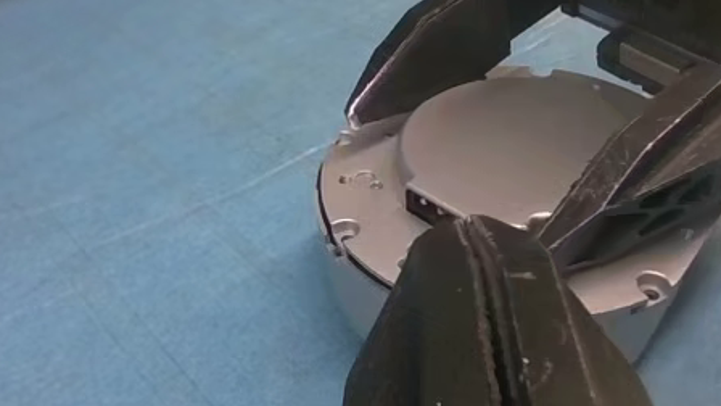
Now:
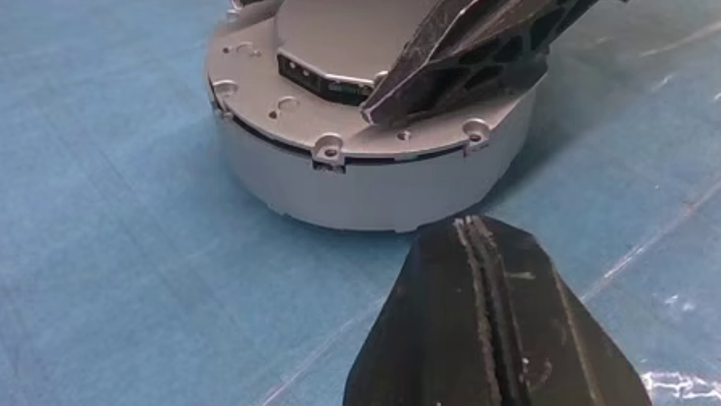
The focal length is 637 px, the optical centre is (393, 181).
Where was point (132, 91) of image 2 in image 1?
[186, 254]
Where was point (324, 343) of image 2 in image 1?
out of view
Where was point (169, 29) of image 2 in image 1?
[215, 165]
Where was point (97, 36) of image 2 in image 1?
[129, 178]
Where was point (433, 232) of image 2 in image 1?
on the gripper
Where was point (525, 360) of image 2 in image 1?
on the gripper
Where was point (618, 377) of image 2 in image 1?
on the gripper
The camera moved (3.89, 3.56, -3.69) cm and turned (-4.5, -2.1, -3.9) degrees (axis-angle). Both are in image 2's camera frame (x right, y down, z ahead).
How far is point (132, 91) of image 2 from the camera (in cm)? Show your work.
Same point in image 1: (186, 254)
Lens distortion: small
Without the rotation = (186, 254) rotated by (4.5, 2.1, 3.9) degrees = (210, 190)
Shift in y = 190 - 91 = 99 px
Pixels from centre = 190 - 181 = 9 px
Depth = (focal length · move down - pixels from centre · move ahead) / shift = (637 · 3.56 - 9 · (-3.69)) / 99 = (2267.72 - (-33.21)) / 99 = 2300.93 / 99 = 23.2 cm
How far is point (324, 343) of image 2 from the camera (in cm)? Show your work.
Same point in image 1: out of view, so can't triangulate
Estimated depth ≈ 15.0 cm
